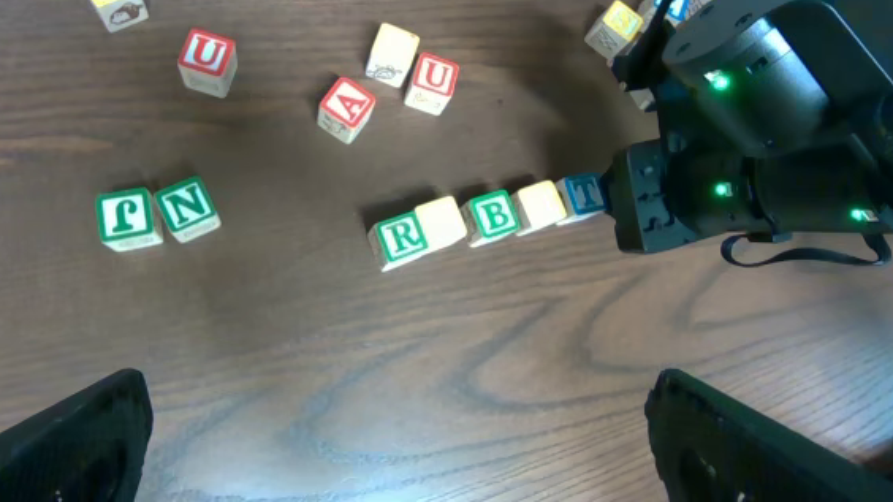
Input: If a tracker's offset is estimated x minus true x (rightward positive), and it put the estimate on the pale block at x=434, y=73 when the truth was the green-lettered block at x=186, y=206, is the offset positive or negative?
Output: positive
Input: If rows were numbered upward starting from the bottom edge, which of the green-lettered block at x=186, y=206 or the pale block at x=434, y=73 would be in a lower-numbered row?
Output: the green-lettered block
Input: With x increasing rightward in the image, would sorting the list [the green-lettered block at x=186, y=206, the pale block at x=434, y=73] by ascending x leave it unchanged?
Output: yes
